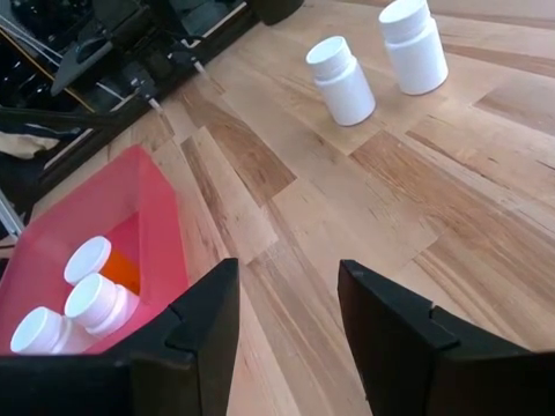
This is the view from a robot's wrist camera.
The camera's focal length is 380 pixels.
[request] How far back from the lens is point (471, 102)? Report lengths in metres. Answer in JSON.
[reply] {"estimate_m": 0.297}
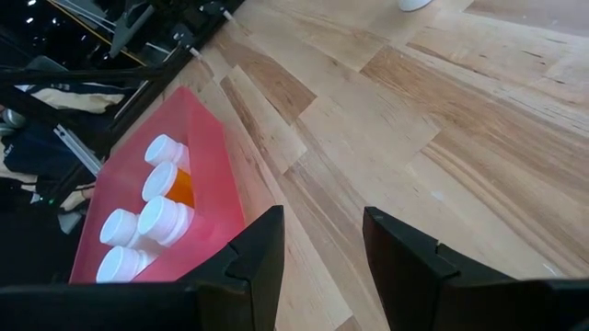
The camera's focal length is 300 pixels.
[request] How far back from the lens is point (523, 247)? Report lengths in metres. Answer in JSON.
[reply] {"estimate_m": 0.154}
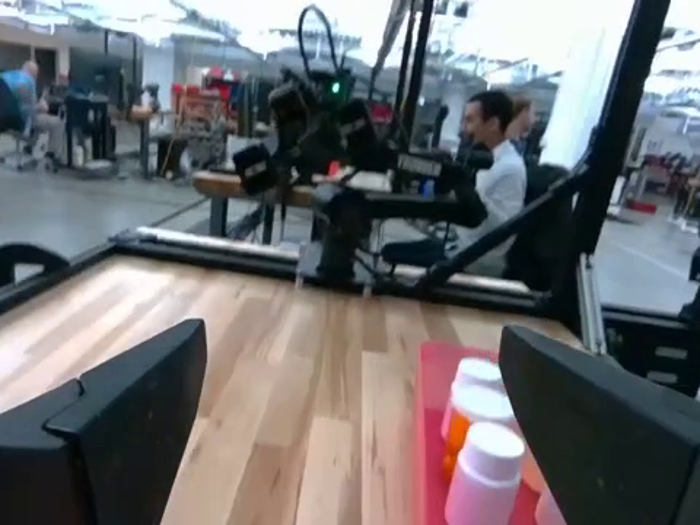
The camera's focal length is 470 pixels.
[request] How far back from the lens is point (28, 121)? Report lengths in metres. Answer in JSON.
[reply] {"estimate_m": 4.279}
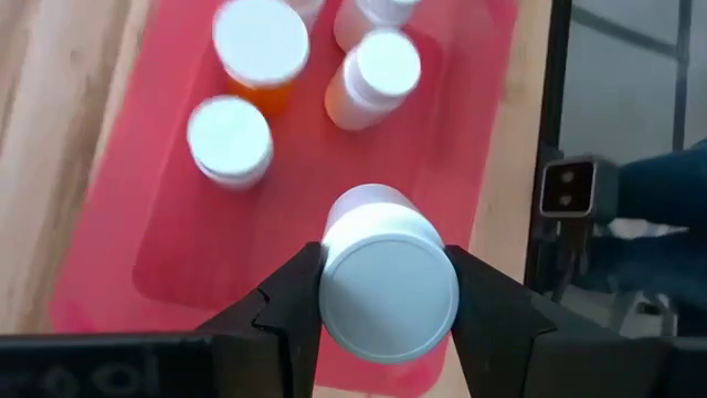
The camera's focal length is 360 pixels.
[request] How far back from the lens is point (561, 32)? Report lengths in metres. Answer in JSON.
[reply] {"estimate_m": 0.324}
